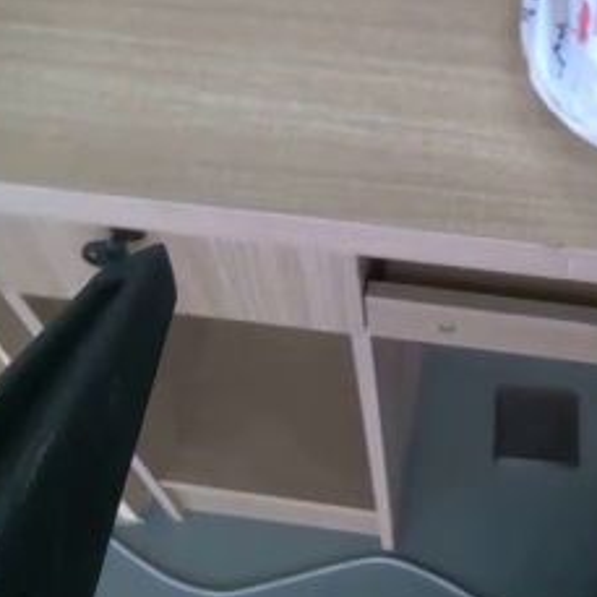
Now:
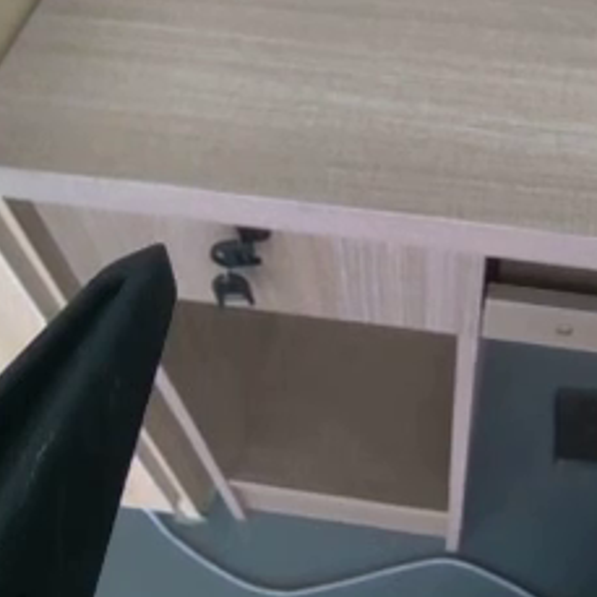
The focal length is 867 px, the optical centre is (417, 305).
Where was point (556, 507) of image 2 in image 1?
[494, 505]
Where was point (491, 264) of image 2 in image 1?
[367, 263]
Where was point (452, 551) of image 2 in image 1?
[388, 550]
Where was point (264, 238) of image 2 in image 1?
[137, 238]
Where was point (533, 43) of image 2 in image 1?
[410, 41]
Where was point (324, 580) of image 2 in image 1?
[260, 580]
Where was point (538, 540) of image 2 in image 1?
[475, 539]
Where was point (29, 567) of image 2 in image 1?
on the gripper
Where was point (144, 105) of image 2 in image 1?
[15, 106]
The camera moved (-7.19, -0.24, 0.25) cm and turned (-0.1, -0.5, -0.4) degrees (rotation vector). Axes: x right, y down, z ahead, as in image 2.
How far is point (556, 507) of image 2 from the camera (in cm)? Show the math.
In image 1: (494, 505)
Lens distortion: small
Corrected for the turn = (494, 505) rotated by (0.1, 0.5, 0.4) degrees = (500, 504)
Disparity in x = 500 - 556 = -56 px
Pixels from centre = 500 - 417 = 83 px
Depth = (focal length × move right - pixels from centre × move ahead) / disparity = (867 × (-7.19) - 83 × 0.25) / (-56) = (-6233.73 - 20.75) / (-56) = -6254.48 / (-56) = 111.7 cm
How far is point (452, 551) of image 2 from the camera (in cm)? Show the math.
In image 1: (388, 550)
Lens distortion: small
Corrected for the turn = (388, 550) rotated by (0.1, 0.5, 0.4) degrees = (394, 548)
Disparity in x = 394 - 452 = -58 px
Pixels from centre = 394 - 417 = -23 px
Depth = (focal length × move right - pixels from centre × move ahead) / disparity = (867 × (-7.19) - (-23) × 0.25) / (-58) = (-6233.73 - (-5.75)) / (-58) = -6227.98 / (-58) = 107.4 cm
